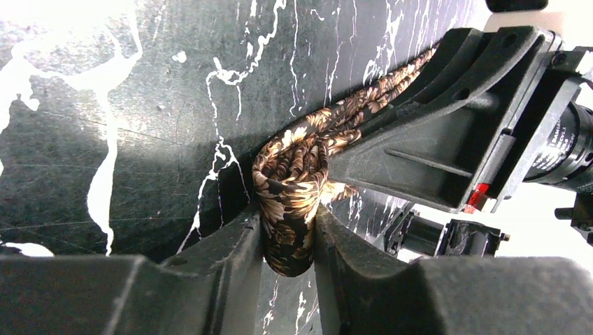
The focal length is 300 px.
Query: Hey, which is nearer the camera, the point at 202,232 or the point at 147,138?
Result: the point at 147,138
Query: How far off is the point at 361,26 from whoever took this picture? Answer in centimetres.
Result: 19.2 cm
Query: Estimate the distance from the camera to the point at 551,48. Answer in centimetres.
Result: 14.2 cm
